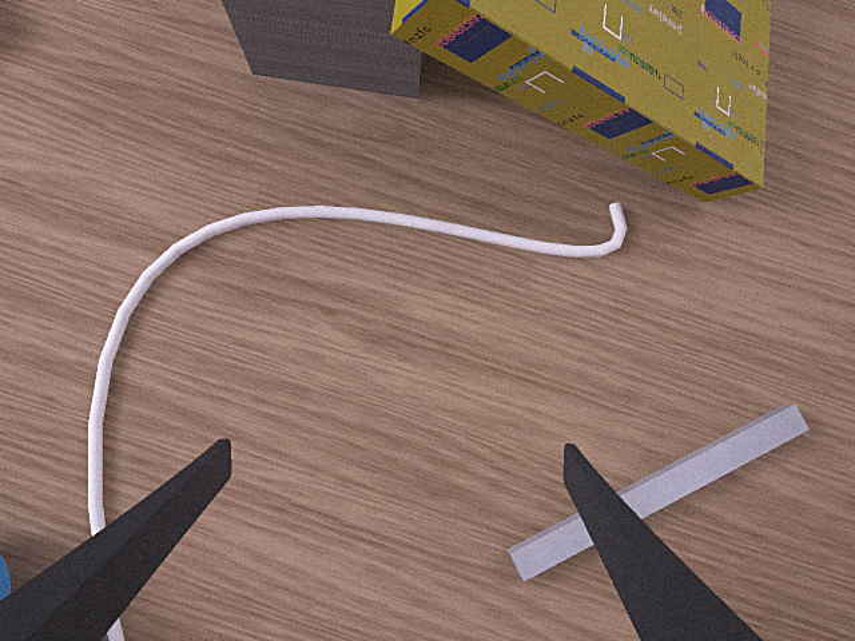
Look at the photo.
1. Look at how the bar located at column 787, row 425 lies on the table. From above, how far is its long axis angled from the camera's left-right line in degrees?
26 deg
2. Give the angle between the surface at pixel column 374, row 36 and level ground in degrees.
90 deg
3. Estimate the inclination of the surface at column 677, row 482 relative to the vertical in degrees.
90 deg
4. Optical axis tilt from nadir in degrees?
9 deg
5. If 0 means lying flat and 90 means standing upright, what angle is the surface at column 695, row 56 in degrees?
32 deg
